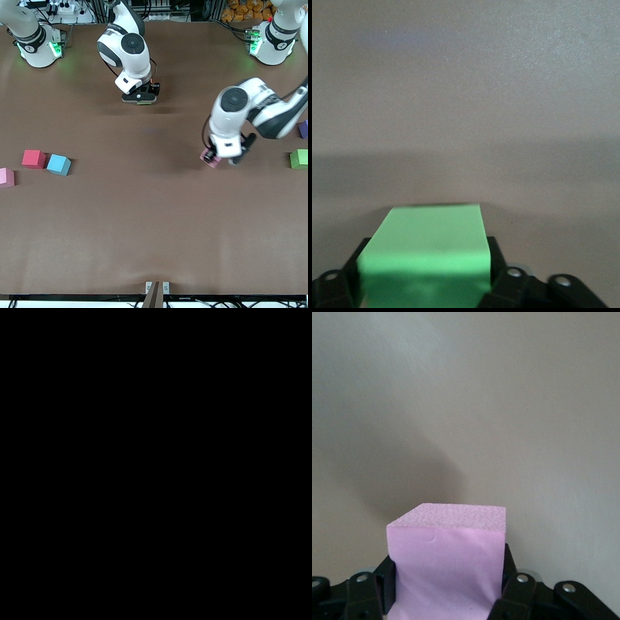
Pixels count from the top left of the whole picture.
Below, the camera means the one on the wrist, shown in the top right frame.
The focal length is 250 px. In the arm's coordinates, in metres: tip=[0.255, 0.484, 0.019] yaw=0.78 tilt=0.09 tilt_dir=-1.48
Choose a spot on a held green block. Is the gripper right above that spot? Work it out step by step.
Held green block: pixel (422, 246)
Going straight down, the gripper lands at: (430, 245)
Offset right in the image: about 0.001 m
Offset up in the image: about 0.023 m
Image right, in the arm's axes = (cos(yaw), sin(yaw)) = (cos(0.78), sin(0.78)) = (0.711, 0.703)
Image up, in the arm's axes = (-sin(yaw), cos(yaw)) = (-0.703, 0.711)
Move = offset right * image right + offset up * image up = 0.001 * (0.711, 0.703) + 0.023 * (-0.703, 0.711) = (-0.015, 0.017) m
New position = tip + move = (0.255, 0.484) + (-0.015, 0.017) = (0.240, 0.501) m
Length of the move = sqrt((-0.015)^2 + 0.017^2) = 0.023 m
Lined up (within 0.02 m)? 0.023 >= 0.02, so no
